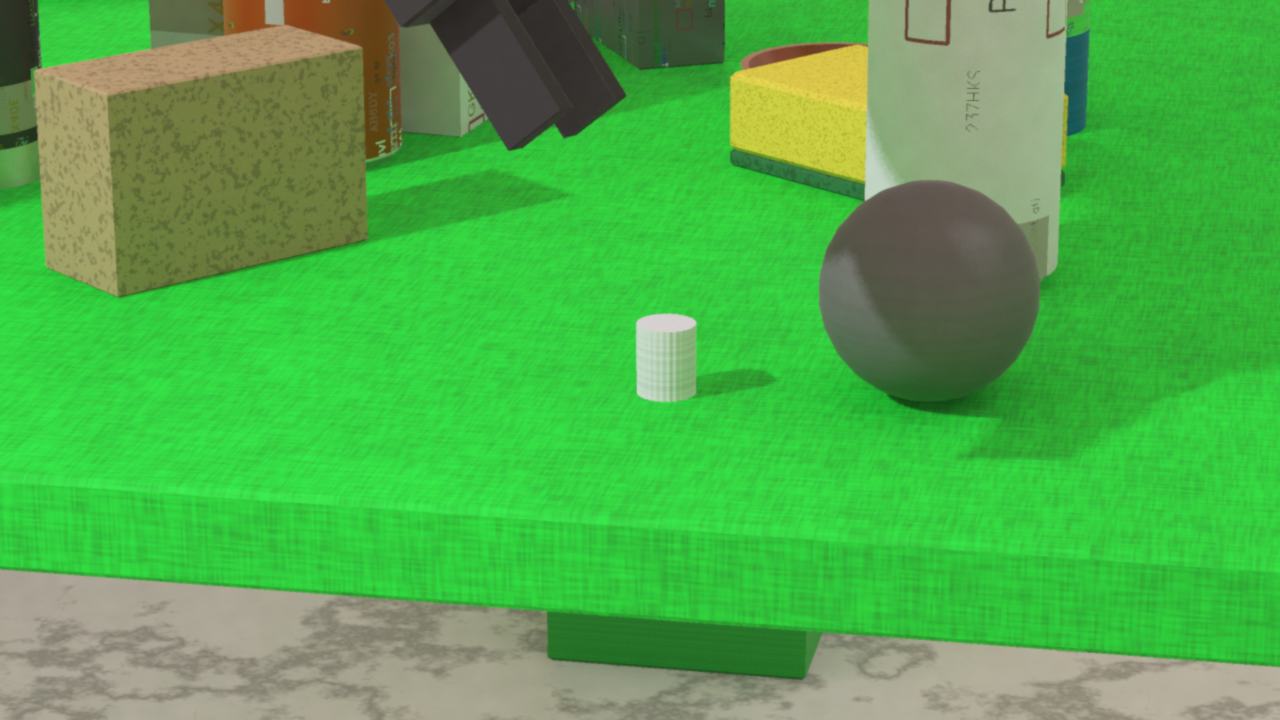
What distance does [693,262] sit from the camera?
1164 millimetres

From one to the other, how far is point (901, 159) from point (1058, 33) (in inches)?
2.57

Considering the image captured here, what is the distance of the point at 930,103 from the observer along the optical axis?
109.7cm

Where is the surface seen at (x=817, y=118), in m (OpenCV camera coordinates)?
(0.065, -0.089, 1.244)

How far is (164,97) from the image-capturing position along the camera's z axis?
111.9cm

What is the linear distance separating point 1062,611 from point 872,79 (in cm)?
26.1

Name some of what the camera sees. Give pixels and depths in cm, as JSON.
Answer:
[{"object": "ball", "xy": [929, 290], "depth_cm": 98.6}, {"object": "cap", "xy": [666, 357], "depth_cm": 102.1}]

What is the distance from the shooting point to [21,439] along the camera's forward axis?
3.263ft

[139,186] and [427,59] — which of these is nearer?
[139,186]

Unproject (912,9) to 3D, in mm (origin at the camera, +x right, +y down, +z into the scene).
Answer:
(88, -113, 1091)

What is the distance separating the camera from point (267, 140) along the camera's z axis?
1151mm

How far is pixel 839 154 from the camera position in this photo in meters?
1.24

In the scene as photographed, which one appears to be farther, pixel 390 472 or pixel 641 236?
pixel 641 236

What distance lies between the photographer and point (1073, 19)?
4.302 feet

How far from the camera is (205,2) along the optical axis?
1344 millimetres

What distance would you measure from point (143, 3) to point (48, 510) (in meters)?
0.63

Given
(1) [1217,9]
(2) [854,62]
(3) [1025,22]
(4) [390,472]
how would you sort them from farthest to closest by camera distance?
1. (1) [1217,9]
2. (2) [854,62]
3. (3) [1025,22]
4. (4) [390,472]

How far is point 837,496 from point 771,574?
0.04 meters
